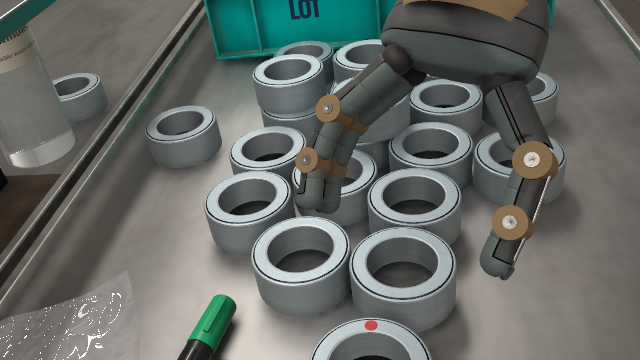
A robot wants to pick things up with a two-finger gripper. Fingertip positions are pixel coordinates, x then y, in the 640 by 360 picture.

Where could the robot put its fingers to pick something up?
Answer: [[140, 155], [230, 130]]

